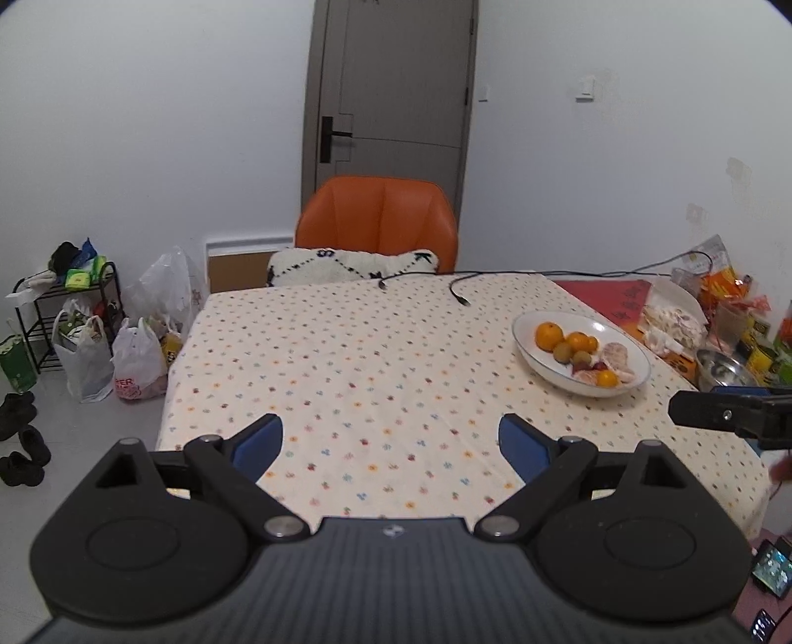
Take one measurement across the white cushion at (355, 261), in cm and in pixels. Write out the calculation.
Real span ≈ 47.4 cm
Opposite edges: (267, 269), (436, 255)
Apparent span = √((436 − 267)² + (269 − 255)²) = 170 px
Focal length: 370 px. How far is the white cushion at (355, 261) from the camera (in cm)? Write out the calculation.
Distance from the camera = focal length × real span ÷ apparent span = 370 × 47.4 ÷ 170 = 103.2 cm
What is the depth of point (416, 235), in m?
1.068
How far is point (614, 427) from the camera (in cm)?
36.0
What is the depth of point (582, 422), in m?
0.367
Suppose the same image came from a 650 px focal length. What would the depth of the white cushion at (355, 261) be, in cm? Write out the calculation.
Distance from the camera = focal length × real span ÷ apparent span = 650 × 47.4 ÷ 170 = 181.2 cm
